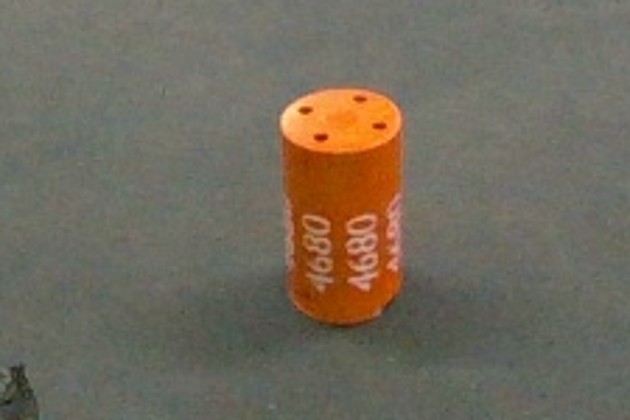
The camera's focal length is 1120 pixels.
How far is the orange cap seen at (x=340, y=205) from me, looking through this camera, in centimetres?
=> 40.2 centimetres
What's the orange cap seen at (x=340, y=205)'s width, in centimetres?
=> 4.2 centimetres
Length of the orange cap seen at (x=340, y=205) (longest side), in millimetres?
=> 91 millimetres
